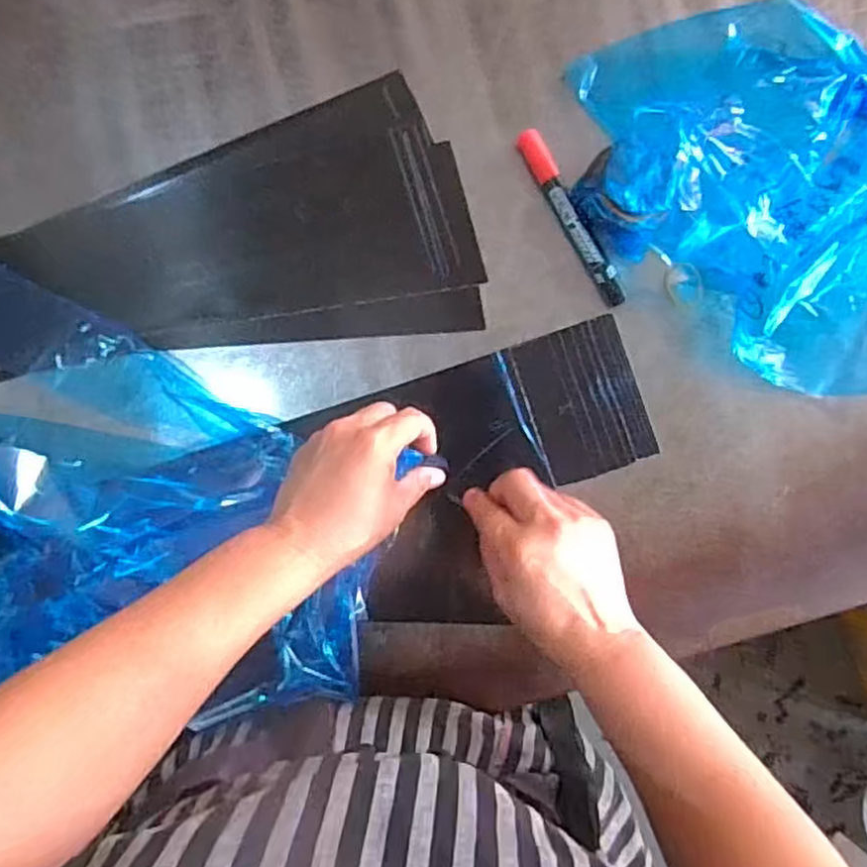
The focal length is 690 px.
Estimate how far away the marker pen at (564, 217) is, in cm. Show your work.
Opposite edges: (522, 132), (618, 305)
Actual size across the view ≈ 14.1 cm
Size in pixels = √((618 - 522)² + (305 - 132)²) = 198 px
Distance = focal length × actual size / size in pixels = 690 × 14.1 / 198 = 49.1 cm
